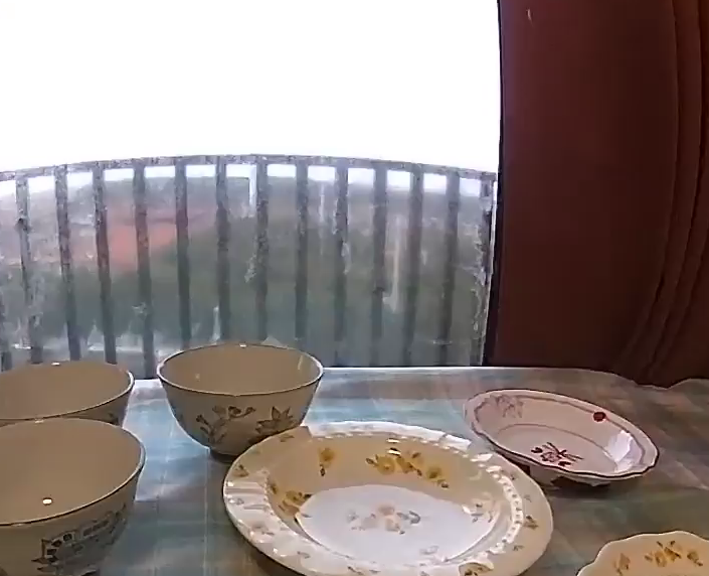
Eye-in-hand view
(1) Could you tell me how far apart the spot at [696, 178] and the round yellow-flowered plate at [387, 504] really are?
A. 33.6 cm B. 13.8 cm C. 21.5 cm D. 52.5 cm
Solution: D. 52.5 cm
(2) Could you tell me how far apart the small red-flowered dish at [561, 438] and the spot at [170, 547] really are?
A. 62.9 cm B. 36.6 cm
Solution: B. 36.6 cm
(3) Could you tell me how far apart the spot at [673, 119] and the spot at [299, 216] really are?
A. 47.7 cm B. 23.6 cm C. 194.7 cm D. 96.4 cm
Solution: A. 47.7 cm
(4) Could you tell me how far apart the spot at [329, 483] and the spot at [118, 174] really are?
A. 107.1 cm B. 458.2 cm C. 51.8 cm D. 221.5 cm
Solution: C. 51.8 cm
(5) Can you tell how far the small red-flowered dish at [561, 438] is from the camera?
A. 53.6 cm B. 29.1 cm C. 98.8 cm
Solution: A. 53.6 cm
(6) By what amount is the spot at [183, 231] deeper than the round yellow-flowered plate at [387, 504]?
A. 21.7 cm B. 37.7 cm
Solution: B. 37.7 cm
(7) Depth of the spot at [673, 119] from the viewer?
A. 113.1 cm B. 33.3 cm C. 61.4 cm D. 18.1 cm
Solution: C. 61.4 cm
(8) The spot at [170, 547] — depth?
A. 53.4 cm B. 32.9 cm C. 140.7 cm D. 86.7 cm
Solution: B. 32.9 cm
